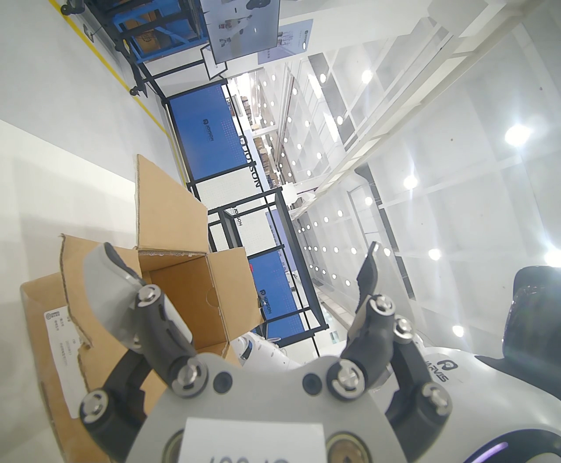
> which one is more distant pixel <370, 219> or pixel <134, 23>
(1) pixel <370, 219>
(2) pixel <134, 23>
(1) pixel <370, 219>
> How far from the camera would you say pixel <103, 182> is?
(1) 22 centimeters
(2) 5 centimeters
(3) 45 centimeters
(4) 10 centimeters
(3) 45 centimeters
> Where along the depth axis is pixel <351, 60>, counting from the camera?
(1) 186 centimeters
(2) 405 centimeters
(2) 405 centimeters
> Range to pixel <76, 133>?
(1) 129 centimeters
(2) 66 centimeters
(3) 497 centimeters
(4) 254 centimeters
(1) 129 centimeters
> How far away from the viewer does pixel <444, 278> sit?
(1) 429 centimeters
(2) 666 centimeters
(1) 429 centimeters
> Depth reading at pixel <287, 55>?
(1) 617 centimeters
(2) 324 centimeters
(2) 324 centimeters
